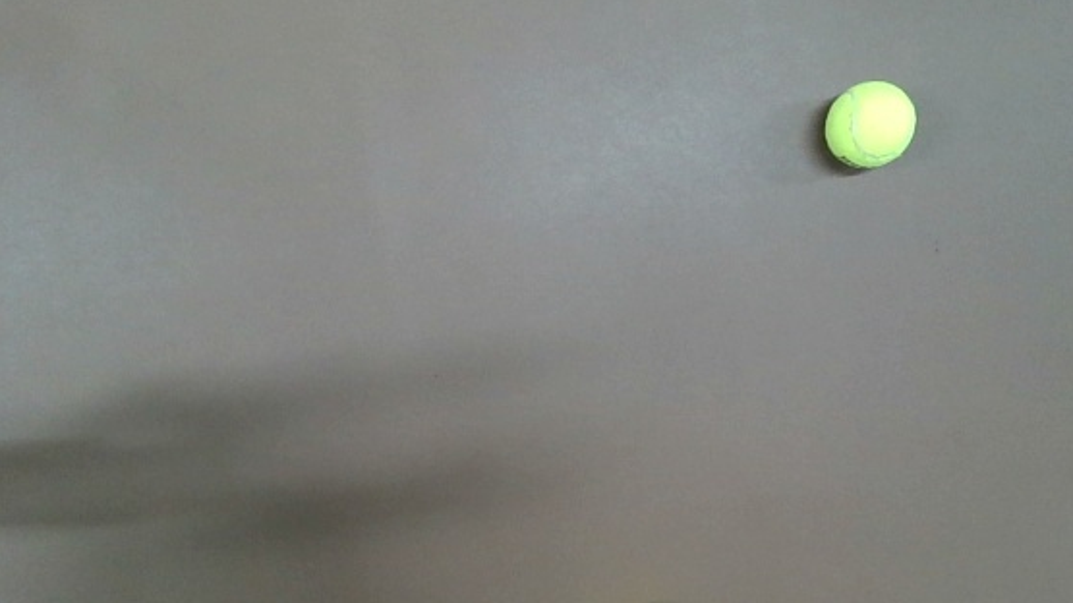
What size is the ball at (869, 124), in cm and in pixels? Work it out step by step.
True size ≈ 6.5 cm
Edges: (826, 124), (915, 124)
Size in the image = 915 − 826 = 89 px
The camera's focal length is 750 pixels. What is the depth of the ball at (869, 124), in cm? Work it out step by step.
Distance = focal length × true size ÷ size in the image = 750 × 6.5 ÷ 89 = 54.8 cm
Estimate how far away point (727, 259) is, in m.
0.639
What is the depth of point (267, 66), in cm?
60.5
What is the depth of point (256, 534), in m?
0.676
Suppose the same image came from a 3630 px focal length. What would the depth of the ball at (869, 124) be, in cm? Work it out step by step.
Distance = focal length × true size ÷ size in the image = 3630 × 6.5 ÷ 89 = 265.1 cm
